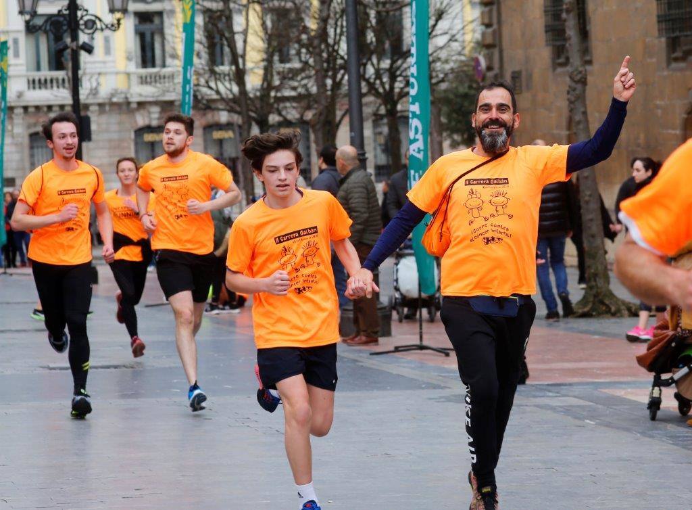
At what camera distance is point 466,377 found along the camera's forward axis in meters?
5.84

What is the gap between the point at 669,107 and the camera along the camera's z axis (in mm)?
22719

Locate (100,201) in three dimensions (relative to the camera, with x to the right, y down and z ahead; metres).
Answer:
(-1.77, -0.38, 9.66)

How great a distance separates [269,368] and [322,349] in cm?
25

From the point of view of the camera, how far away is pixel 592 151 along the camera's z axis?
5.88 m

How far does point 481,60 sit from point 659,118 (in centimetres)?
774

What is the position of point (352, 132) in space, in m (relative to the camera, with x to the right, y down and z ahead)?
(0.07, -1.32, 14.52)

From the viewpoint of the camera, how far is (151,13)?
56969 mm

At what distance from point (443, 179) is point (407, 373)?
17.3 ft

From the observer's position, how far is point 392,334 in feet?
48.1

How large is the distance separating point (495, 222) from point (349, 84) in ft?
28.2

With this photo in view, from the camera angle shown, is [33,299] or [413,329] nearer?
[413,329]

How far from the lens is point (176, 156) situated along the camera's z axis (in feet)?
32.3

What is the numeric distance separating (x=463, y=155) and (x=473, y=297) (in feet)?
2.16

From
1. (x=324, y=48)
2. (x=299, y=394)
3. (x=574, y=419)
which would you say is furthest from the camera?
(x=324, y=48)

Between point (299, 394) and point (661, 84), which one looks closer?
point (299, 394)

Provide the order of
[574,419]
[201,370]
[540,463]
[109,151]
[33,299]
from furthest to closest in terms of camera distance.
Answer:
[109,151]
[33,299]
[201,370]
[574,419]
[540,463]

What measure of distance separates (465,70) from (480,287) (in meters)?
39.8

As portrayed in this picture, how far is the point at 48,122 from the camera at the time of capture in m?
9.39

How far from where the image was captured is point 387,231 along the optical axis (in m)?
6.11

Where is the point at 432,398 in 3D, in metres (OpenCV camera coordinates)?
(0.62, 1.03, 9.62)

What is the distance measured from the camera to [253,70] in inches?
2114

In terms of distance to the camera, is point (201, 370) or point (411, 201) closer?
point (411, 201)
